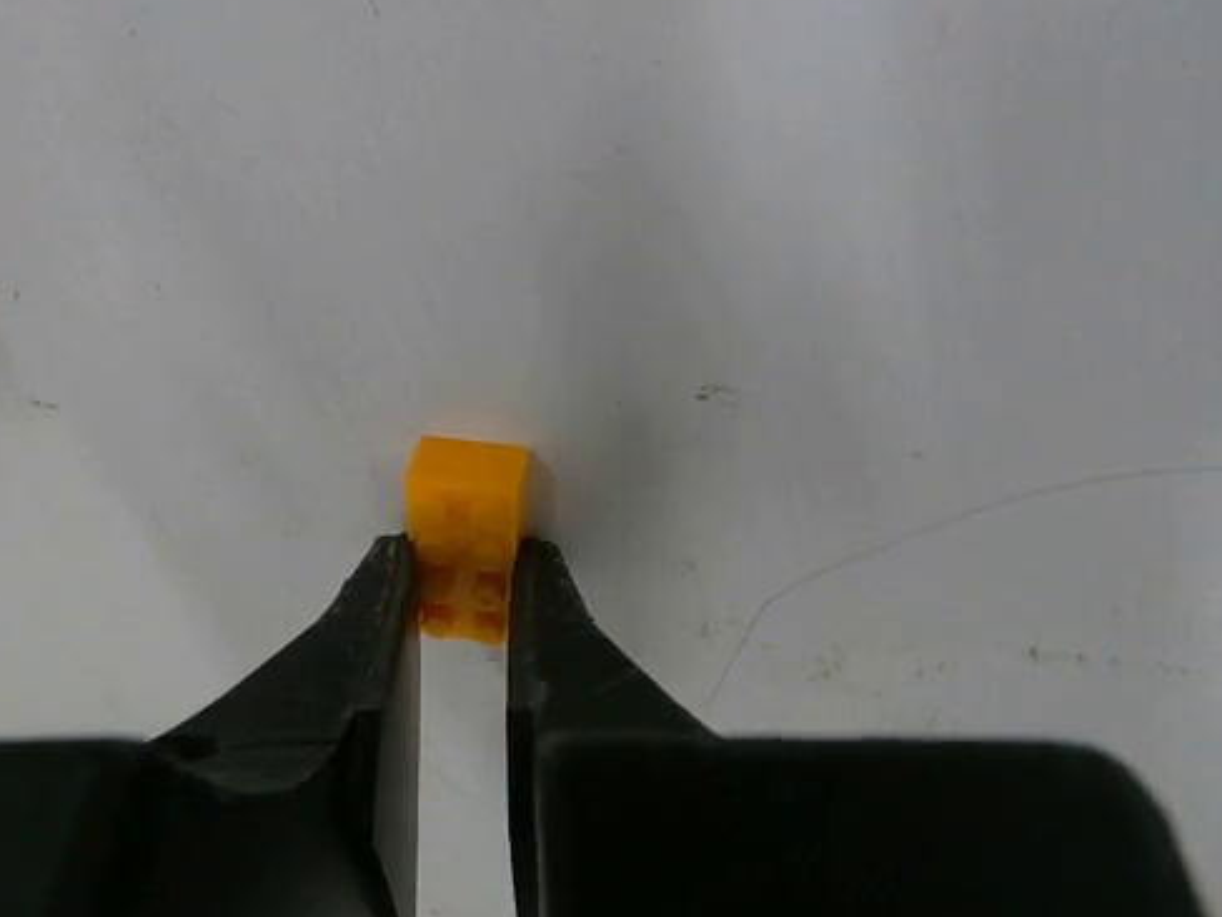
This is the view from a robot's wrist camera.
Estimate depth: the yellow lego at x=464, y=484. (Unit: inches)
5.1 inches
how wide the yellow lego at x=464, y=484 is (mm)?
15 millimetres
